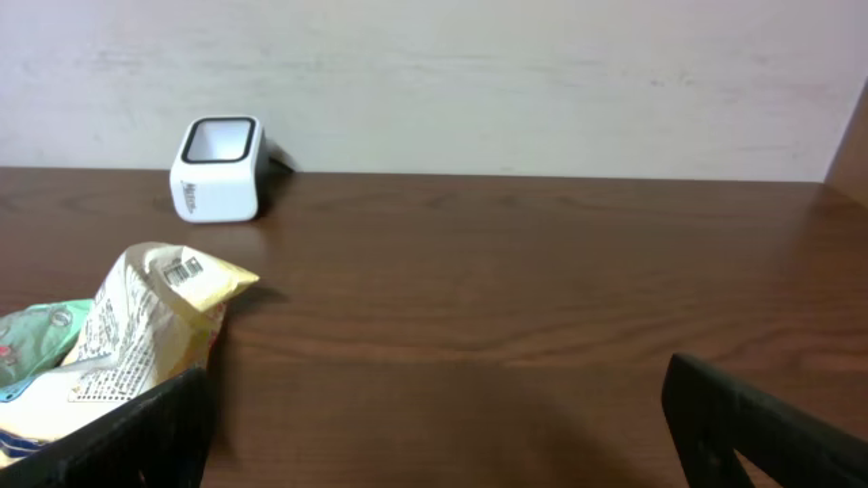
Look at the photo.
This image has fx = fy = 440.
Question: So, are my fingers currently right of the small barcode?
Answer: yes

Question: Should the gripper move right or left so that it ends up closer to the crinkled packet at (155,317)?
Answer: left

